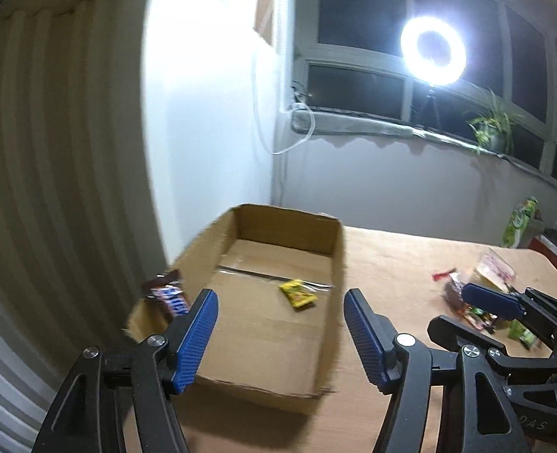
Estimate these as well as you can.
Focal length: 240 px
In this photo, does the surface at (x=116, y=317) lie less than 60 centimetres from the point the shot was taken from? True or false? True.
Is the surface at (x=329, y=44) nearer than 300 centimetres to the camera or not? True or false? True.
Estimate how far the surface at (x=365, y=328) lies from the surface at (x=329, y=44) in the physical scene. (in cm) 162.0 centimetres.
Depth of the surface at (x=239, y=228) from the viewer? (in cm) 37.9 centimetres.
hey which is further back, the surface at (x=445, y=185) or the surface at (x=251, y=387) The surface at (x=445, y=185).
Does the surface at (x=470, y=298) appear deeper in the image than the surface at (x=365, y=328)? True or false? True.
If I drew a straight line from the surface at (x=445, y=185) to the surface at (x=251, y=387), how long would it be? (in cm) 93.1 centimetres.
